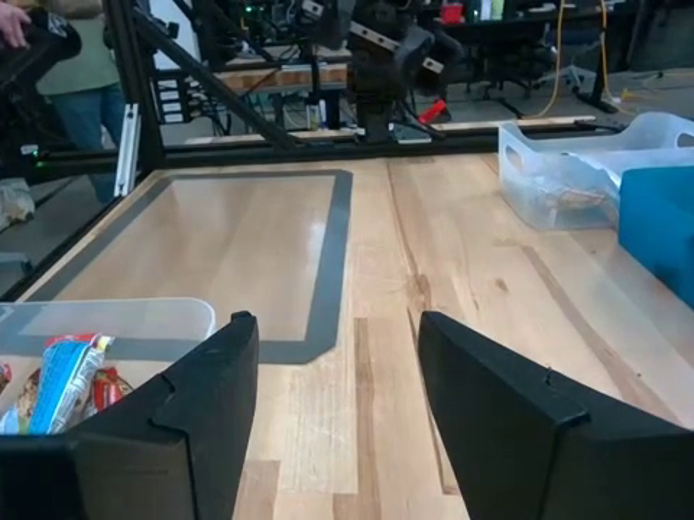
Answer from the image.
- Forward gap along the tool axis between gripper tips and the teal bin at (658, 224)?
A: 278 millimetres B: 450 millimetres
- A
- Does the teal bin lie left or right of the jaws?
A: right B: left
- A
